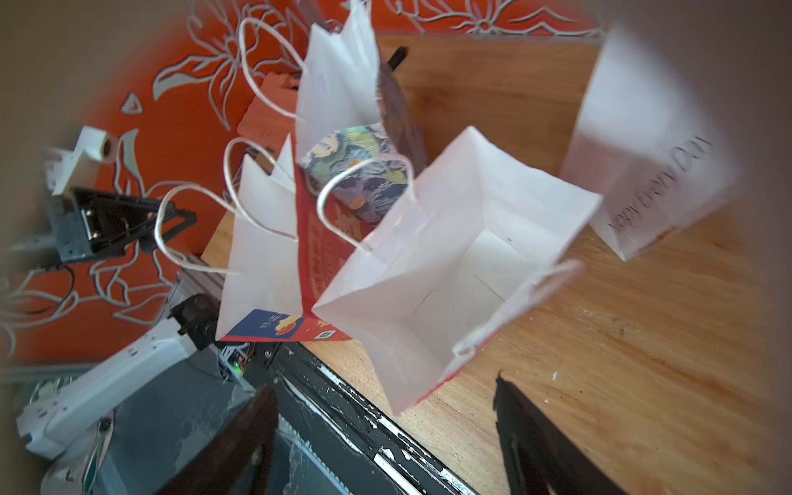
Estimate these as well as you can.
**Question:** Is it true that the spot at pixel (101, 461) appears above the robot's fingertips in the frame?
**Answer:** No.

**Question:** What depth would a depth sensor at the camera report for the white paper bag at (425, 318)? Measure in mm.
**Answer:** The white paper bag at (425, 318) appears at a camera distance of 477 mm.

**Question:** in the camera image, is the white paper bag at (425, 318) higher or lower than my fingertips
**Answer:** In the camera image, the white paper bag at (425, 318) appears higher than the fingertips.

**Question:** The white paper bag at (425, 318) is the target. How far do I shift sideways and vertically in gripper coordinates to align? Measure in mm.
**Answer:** The in-plane displacement from the gripper axis to the white paper bag at (425, 318) amounts to 61 mm to the right and 236 mm down.

